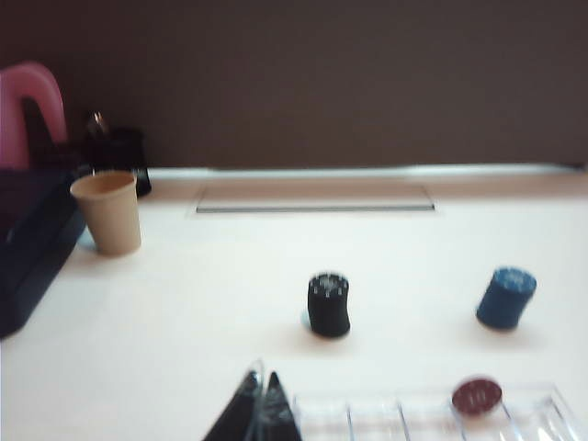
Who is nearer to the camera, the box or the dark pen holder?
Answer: the box
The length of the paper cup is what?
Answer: 108 millimetres
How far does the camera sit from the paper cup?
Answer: 495 millimetres
